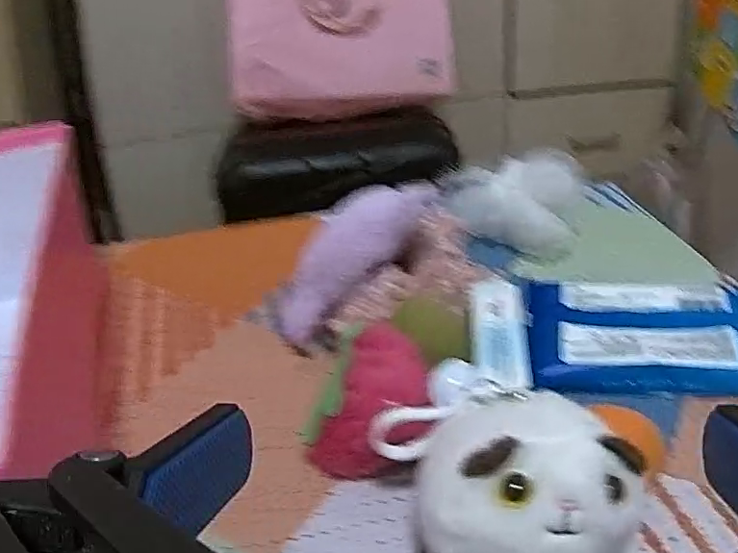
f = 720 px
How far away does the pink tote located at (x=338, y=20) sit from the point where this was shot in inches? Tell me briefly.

37.8 inches from the camera.

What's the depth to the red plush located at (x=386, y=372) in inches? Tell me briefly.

About 11.0 inches from the camera.

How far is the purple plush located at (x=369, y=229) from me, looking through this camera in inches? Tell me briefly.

Looks like 14.4 inches.

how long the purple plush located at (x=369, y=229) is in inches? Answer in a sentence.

I'd guess 3.9 inches.

